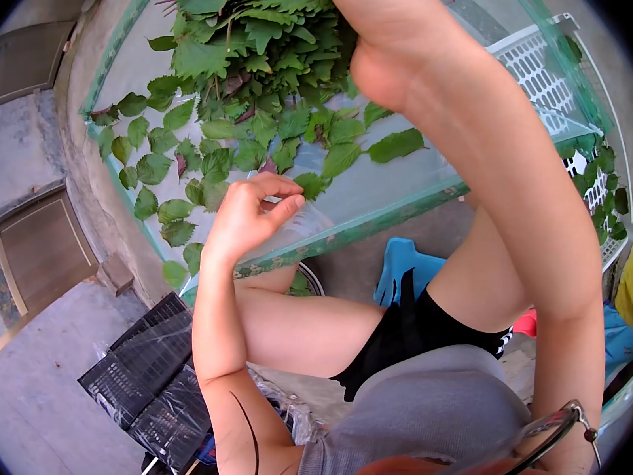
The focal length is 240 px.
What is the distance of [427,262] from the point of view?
2.061 ft

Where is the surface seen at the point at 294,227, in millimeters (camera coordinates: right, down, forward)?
(-27, -12, 301)

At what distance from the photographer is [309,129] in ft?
1.219

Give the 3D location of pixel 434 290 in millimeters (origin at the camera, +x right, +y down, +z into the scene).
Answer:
(221, 98, 407)

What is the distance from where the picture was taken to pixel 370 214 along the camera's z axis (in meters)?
0.236

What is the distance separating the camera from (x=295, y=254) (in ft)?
0.993

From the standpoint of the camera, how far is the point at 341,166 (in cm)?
31.1

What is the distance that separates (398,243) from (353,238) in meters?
0.518

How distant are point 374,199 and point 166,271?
45.0 centimetres

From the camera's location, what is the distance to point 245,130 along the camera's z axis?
439mm

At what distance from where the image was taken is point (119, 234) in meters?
1.362

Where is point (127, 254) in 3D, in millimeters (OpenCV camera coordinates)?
(-1448, 124, 1439)

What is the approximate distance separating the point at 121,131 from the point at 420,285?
796 millimetres

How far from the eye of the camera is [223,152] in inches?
17.63

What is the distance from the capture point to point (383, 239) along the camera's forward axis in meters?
0.772

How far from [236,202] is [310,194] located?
0.101 meters

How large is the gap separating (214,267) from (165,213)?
27.8 centimetres

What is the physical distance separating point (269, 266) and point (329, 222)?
114 millimetres
